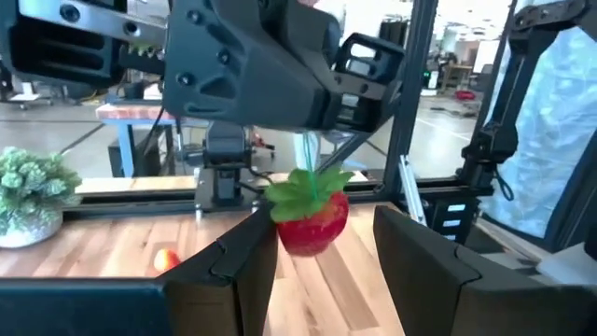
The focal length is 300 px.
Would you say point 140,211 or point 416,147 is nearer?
point 140,211

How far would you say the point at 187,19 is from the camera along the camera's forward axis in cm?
11.9

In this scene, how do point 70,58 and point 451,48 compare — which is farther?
point 451,48

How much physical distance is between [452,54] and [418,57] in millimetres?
5021

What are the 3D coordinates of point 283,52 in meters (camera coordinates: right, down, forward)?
(-0.007, -0.050, 0.128)

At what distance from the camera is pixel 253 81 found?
120 mm

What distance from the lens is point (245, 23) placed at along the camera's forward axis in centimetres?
12.3

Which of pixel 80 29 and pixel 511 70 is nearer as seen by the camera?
pixel 80 29

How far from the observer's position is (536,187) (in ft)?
6.406

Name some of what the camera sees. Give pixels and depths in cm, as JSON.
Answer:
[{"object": "red strawberry", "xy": [312, 227], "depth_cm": 9.9}]

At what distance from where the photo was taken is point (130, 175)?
66.41 inches

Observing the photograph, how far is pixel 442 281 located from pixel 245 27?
11.3 centimetres

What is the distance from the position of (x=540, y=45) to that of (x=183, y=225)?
77.9 cm

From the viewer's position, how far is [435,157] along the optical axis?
3428mm

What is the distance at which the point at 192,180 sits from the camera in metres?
0.722

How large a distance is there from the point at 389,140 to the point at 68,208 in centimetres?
64.4

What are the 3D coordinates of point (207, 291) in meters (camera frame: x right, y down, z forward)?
(-0.014, 0.019, 0.046)

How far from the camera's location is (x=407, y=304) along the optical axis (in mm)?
81
